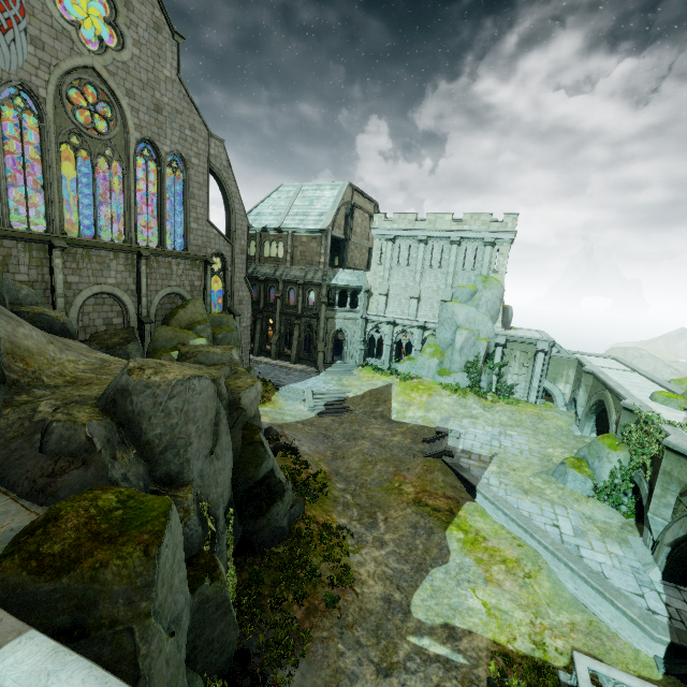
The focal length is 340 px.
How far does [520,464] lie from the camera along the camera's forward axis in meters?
20.5

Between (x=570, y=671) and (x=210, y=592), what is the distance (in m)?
10.8

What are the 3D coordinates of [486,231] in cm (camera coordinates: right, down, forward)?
(1343, -1051, 3219)

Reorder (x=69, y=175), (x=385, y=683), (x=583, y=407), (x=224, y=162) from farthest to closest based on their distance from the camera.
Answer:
(x=69, y=175) > (x=224, y=162) > (x=583, y=407) > (x=385, y=683)

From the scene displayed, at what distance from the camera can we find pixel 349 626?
1144cm

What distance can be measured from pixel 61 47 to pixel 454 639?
103ft

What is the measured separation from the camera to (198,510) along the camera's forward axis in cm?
972

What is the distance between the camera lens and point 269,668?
9742 mm

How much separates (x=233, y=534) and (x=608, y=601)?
13267 millimetres

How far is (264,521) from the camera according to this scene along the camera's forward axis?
13.5 meters

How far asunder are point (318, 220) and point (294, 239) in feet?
11.1

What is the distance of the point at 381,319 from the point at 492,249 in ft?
41.5

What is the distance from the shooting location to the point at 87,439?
7.71m

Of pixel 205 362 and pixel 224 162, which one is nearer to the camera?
pixel 205 362

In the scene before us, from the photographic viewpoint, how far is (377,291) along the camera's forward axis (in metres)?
37.4

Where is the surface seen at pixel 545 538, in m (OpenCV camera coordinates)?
(8.45, 8.14, 14.34)

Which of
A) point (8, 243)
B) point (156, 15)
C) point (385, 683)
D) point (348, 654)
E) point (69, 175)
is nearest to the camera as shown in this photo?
point (385, 683)

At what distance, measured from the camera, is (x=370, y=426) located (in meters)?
26.4

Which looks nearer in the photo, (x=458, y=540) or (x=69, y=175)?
(x=458, y=540)

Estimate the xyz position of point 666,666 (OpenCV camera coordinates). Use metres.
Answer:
(9.79, 9.79, 10.43)

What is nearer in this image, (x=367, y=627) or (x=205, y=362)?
(x=367, y=627)

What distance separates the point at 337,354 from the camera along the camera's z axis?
1656 inches

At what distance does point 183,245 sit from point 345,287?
16.3m
